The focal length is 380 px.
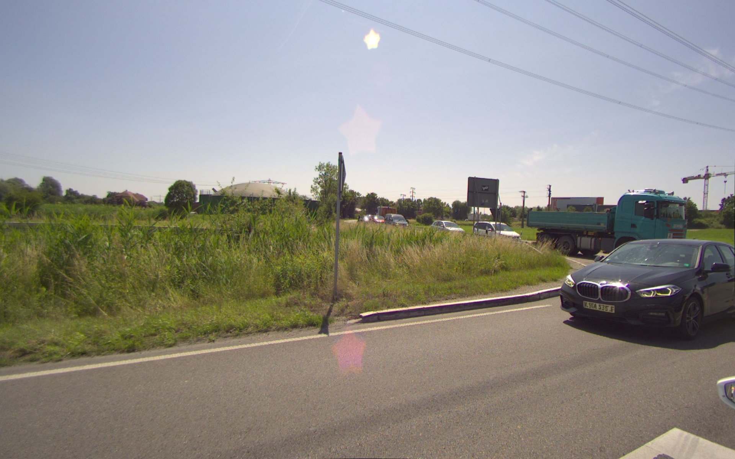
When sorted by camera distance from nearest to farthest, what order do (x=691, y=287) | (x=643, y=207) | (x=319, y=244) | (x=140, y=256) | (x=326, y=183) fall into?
(x=691, y=287) < (x=140, y=256) < (x=319, y=244) < (x=643, y=207) < (x=326, y=183)

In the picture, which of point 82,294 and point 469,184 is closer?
point 82,294

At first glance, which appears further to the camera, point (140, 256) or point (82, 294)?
point (140, 256)

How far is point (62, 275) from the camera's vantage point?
657cm

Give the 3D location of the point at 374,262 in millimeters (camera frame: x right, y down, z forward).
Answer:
(115, 794, 10355)

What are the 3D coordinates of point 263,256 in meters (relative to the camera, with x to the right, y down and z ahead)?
(-2.77, 0.59, 9.73)

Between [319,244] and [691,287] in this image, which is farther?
[319,244]

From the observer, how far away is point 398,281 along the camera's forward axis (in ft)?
30.5

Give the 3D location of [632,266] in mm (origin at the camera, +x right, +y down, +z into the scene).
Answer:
(4658, 589, 6679)

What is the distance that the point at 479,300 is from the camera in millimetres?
7730

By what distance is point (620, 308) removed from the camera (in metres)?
7.44

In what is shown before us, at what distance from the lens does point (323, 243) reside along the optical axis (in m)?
10.5

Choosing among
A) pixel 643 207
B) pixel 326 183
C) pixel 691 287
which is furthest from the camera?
pixel 326 183

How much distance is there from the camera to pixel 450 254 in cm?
1208

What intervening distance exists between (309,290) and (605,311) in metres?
5.63

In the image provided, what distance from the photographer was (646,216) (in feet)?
58.1

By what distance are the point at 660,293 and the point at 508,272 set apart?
4054mm

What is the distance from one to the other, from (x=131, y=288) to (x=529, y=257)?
11957mm

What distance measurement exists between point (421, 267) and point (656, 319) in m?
5.05

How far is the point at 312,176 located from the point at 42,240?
63.1 metres

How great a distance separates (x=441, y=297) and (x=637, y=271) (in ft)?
11.2

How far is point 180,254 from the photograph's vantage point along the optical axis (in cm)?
834

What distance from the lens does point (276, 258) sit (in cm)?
866
